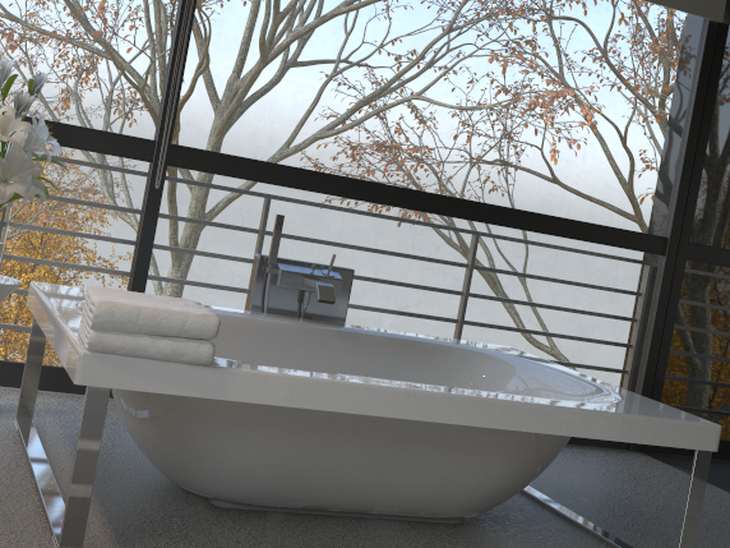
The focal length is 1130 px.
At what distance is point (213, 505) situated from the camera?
11.3ft

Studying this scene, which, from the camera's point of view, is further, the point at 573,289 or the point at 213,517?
the point at 573,289

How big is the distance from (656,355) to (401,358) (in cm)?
190

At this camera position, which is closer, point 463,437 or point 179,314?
point 179,314

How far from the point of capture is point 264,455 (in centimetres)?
326

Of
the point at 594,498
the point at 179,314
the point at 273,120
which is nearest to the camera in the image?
the point at 179,314

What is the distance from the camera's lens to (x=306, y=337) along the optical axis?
4.18 meters

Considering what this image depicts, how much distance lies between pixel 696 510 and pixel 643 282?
6.38 meters

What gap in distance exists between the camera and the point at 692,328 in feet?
18.0

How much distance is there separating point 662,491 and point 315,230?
2.52 m

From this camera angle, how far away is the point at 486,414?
3.19 m

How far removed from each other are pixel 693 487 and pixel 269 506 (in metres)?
1.29

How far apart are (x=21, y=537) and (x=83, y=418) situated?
0.37 meters

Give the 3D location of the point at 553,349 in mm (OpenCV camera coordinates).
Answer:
(3395, 1351, 20521)

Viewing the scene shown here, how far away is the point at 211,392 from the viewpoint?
289 centimetres

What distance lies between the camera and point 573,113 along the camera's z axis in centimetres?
739

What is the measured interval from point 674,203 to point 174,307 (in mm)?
3432

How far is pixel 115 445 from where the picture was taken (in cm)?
397

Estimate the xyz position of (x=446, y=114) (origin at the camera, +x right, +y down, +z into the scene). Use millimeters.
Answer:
(496, -977, 6890)

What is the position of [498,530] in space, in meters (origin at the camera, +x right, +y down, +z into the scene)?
(0.44, 0.84, 3.77)

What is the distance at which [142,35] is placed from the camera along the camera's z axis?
6274 mm

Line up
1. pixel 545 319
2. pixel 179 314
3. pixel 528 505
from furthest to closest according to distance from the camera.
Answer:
pixel 545 319 > pixel 528 505 > pixel 179 314

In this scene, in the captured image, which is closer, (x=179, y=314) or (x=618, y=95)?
(x=179, y=314)
